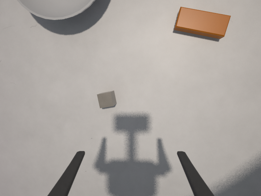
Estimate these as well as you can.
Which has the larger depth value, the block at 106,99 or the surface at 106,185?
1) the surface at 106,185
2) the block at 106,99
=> 1
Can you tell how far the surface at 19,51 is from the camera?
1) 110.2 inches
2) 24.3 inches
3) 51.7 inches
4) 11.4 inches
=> 4
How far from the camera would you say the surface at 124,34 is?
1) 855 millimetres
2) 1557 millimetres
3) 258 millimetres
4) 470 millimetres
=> 3
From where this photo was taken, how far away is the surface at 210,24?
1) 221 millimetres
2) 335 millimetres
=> 1
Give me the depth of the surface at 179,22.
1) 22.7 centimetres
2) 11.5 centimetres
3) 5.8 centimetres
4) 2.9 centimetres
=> 1
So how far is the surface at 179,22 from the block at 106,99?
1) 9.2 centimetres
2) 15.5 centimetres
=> 2
